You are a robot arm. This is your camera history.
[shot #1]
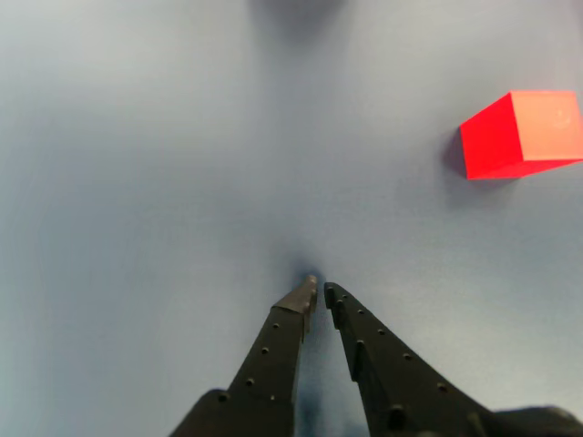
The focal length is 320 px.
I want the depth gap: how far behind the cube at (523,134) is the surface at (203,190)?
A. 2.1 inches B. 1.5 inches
B
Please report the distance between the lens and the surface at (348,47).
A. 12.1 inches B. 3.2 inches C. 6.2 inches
C
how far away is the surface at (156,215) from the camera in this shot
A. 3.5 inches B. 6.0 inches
B
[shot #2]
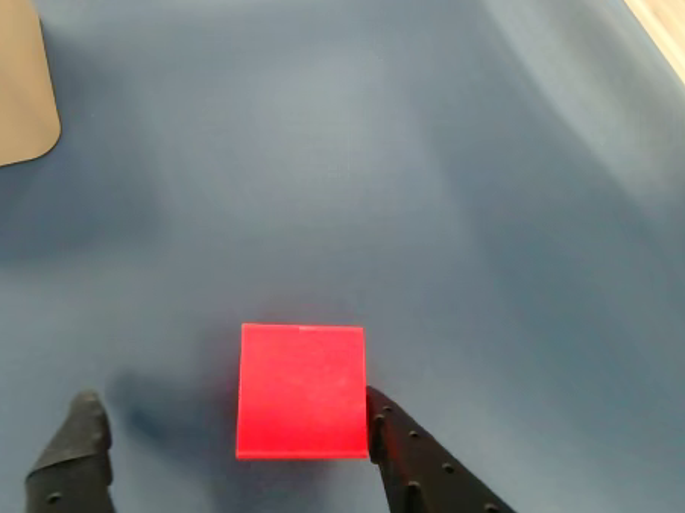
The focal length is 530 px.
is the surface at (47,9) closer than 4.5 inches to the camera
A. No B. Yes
A
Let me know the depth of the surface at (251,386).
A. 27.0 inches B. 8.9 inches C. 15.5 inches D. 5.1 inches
D
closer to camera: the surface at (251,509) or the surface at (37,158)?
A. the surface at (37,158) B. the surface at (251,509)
B
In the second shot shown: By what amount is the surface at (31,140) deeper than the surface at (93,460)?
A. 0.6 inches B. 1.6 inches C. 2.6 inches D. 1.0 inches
C
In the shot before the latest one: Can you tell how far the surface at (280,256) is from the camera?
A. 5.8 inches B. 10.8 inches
A
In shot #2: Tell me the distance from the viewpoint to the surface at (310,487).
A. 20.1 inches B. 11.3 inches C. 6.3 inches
C
